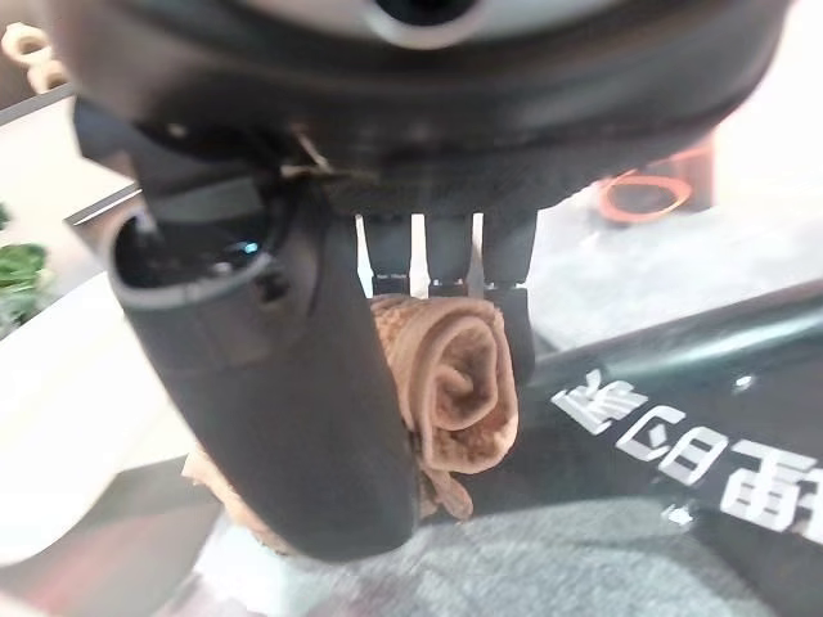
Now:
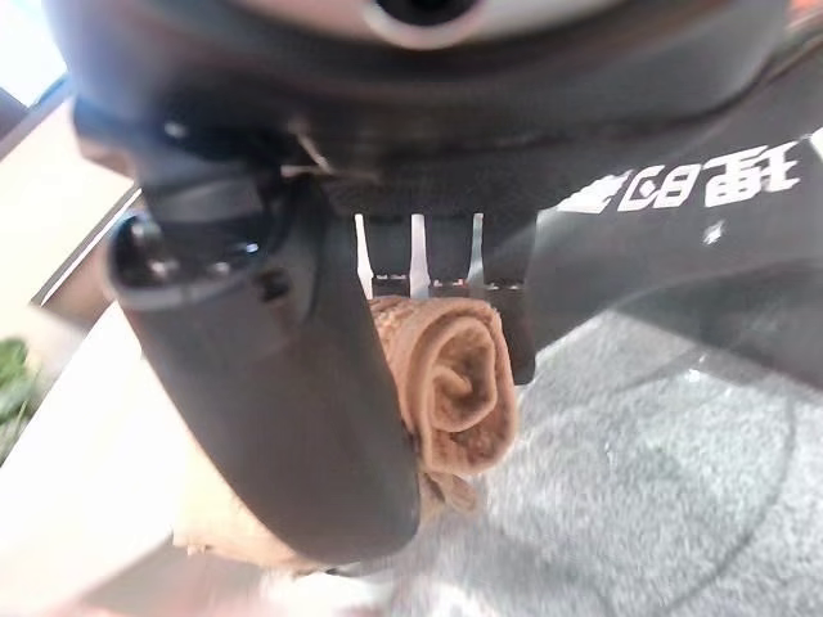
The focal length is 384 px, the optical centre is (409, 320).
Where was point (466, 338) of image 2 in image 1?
moved
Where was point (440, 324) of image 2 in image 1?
moved
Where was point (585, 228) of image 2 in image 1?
[583, 445]
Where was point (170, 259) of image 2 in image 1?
on the gripper
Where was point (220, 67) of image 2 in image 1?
on the gripper
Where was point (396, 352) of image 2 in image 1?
moved
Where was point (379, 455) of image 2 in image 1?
on the gripper
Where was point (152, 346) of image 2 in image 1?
on the gripper
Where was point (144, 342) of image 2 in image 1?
on the gripper
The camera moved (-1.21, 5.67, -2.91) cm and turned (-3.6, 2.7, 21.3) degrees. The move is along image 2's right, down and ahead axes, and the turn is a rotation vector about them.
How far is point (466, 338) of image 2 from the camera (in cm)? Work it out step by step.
Match in image 1: it moved, so can't triangulate
Estimated depth ≈ 8.9 cm
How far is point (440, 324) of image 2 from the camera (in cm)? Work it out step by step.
Match in image 1: it moved, so can't triangulate
Estimated depth ≈ 8.6 cm
